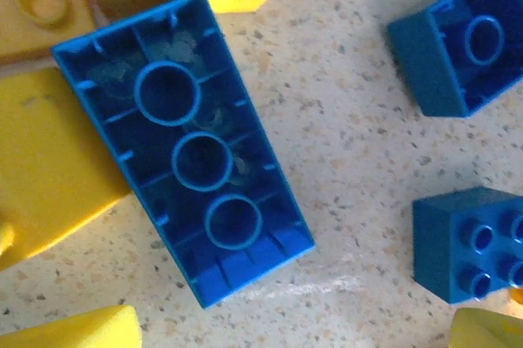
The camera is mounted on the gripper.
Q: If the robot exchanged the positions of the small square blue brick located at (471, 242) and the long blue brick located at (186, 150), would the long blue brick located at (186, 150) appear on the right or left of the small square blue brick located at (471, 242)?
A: right
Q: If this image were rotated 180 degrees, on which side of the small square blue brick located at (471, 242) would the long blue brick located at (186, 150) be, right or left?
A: right
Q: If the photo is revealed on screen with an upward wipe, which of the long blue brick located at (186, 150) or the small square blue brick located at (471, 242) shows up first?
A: the small square blue brick
